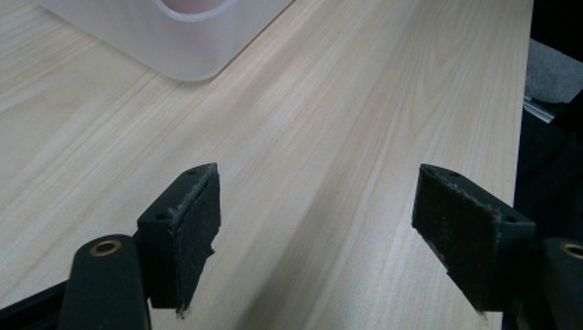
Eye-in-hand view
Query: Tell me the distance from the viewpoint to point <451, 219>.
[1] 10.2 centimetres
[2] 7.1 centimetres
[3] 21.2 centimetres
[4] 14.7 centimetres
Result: 2
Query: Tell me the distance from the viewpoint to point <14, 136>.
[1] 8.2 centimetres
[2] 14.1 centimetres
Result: 2
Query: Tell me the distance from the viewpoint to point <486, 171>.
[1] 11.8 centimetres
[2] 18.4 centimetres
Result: 2
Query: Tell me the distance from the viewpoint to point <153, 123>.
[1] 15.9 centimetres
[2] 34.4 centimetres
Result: 1
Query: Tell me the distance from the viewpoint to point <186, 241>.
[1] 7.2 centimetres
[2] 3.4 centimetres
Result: 1
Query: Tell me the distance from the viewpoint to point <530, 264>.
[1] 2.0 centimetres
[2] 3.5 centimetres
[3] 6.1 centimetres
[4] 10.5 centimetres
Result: 3
